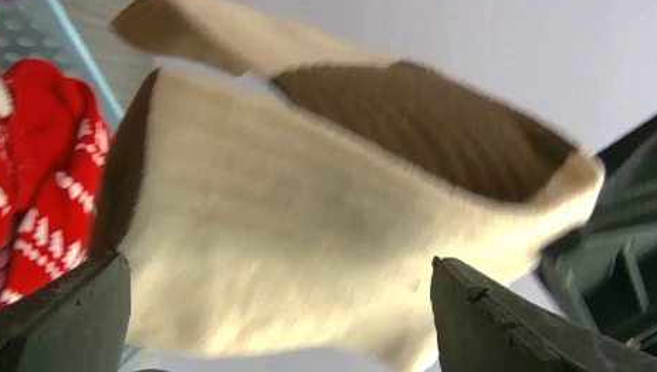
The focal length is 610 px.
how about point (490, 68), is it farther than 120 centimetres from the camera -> Nope
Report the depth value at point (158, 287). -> Approx. 15.4 centimetres
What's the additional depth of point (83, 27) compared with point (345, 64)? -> Approx. 33.5 centimetres
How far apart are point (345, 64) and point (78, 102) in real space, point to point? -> Approx. 20.3 centimetres
